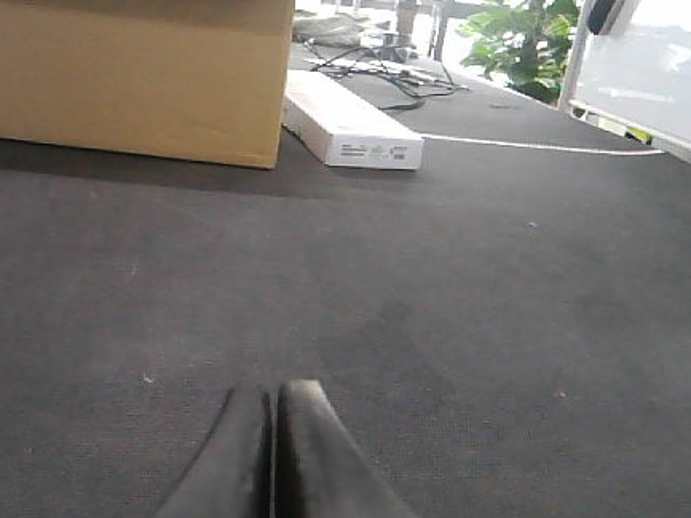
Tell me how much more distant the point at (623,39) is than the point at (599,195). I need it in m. 0.598 metres
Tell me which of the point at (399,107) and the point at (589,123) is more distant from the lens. the point at (589,123)
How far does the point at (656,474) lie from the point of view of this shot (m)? 0.480 metres
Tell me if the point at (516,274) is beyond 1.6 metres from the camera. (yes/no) no
